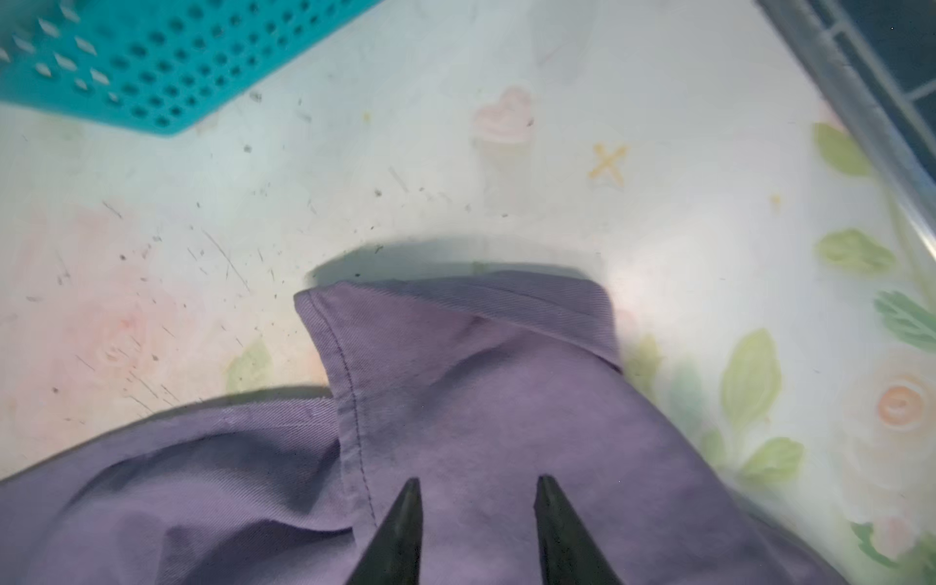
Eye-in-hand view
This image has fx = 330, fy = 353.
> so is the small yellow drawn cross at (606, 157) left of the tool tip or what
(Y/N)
N
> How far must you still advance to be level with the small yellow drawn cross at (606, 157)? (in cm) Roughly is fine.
15
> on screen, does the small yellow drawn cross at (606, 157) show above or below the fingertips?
above
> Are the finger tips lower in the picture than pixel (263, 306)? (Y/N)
Y
